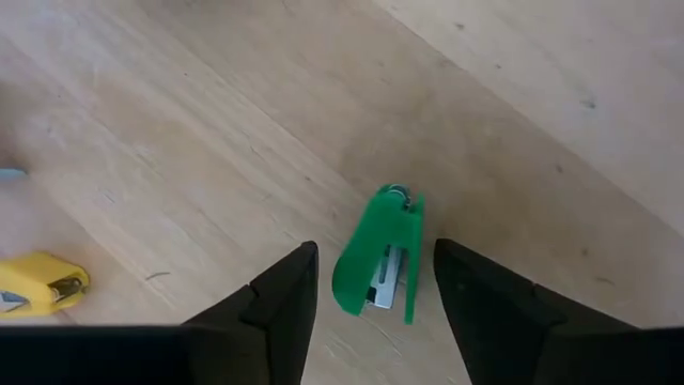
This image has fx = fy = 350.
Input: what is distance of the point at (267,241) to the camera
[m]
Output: About 0.104 m.
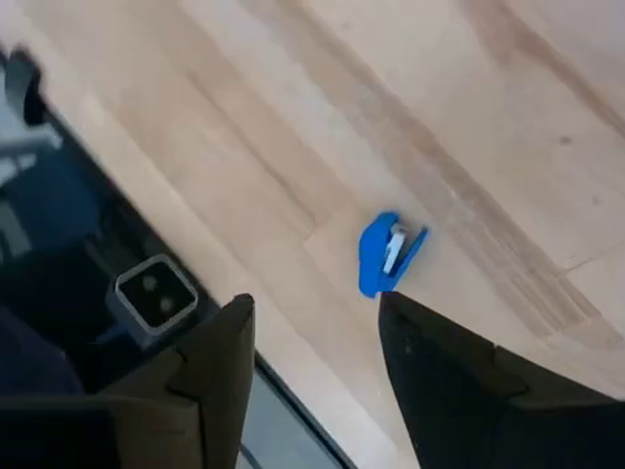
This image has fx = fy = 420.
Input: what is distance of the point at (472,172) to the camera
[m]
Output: About 0.176 m.
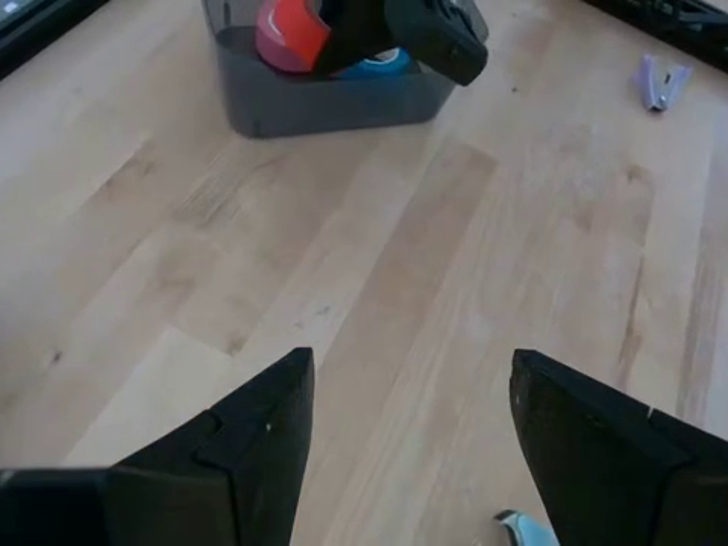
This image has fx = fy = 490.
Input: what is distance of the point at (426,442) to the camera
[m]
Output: About 0.298 m.
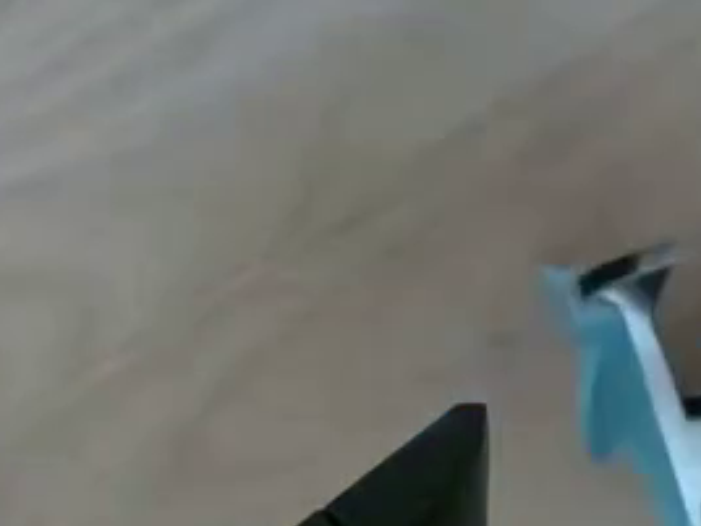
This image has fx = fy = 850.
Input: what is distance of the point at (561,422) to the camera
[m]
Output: About 0.136 m.
